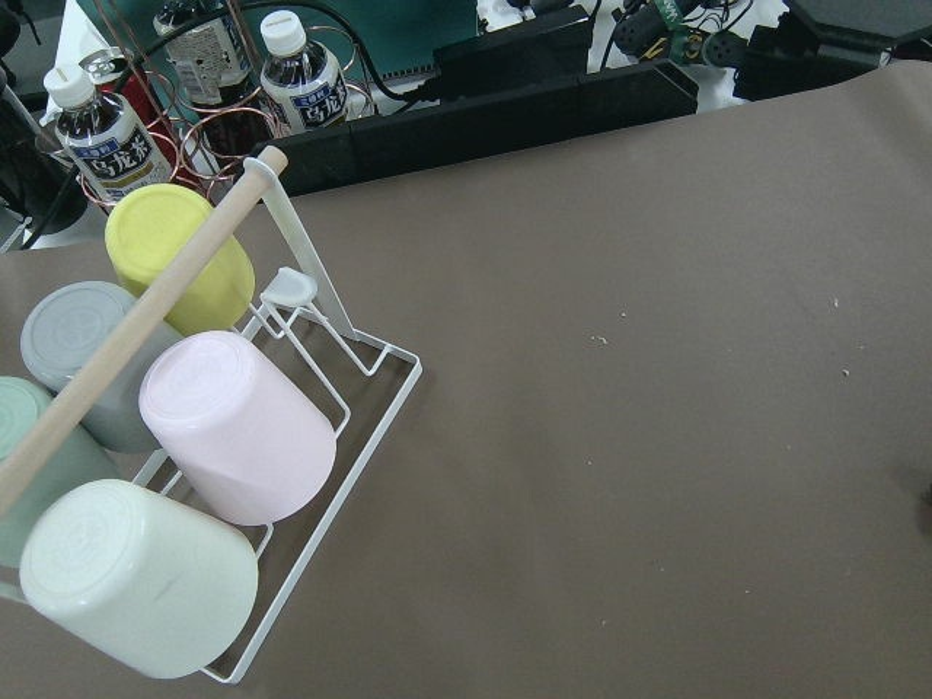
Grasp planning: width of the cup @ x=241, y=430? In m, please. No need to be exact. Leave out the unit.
0.06
